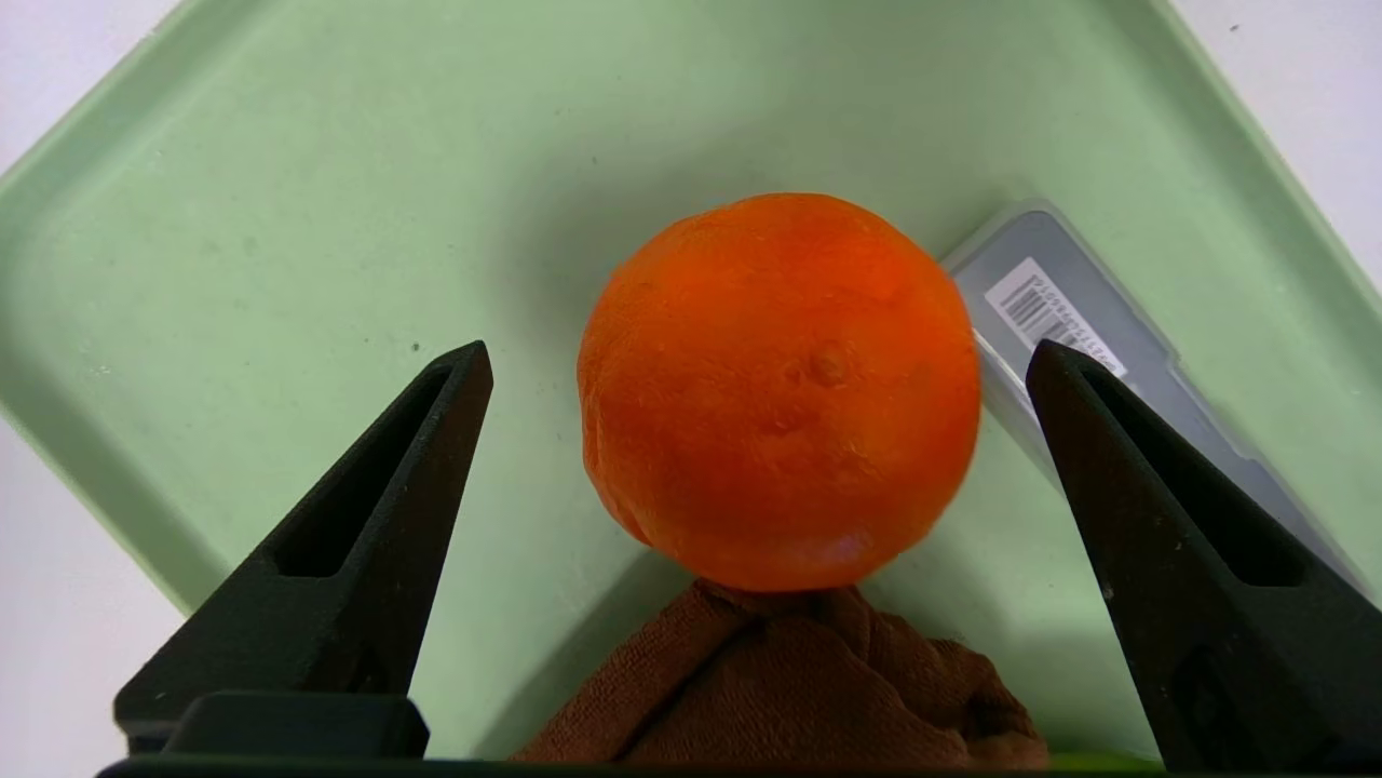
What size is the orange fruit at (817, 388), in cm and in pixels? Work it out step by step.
Physical size ≈ 6.5 cm
Edges: (581, 408), (977, 376)
Size in the image = √((977 − 581)² + (408 − 376)²) = 397 px
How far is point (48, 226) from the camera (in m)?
0.17
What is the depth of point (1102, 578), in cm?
9.4
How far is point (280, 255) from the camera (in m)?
0.17
